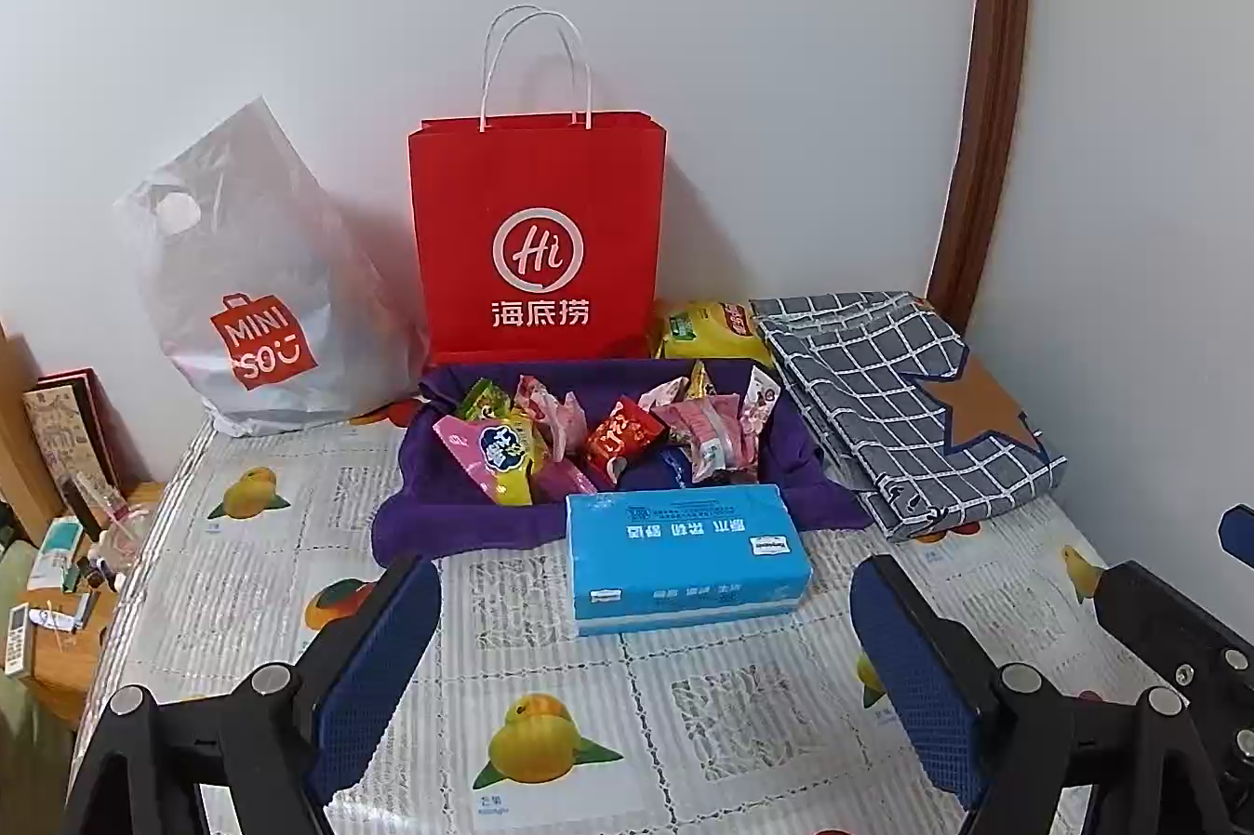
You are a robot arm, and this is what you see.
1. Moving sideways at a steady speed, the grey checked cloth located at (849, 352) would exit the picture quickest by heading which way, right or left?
right
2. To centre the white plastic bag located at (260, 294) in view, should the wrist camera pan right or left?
left
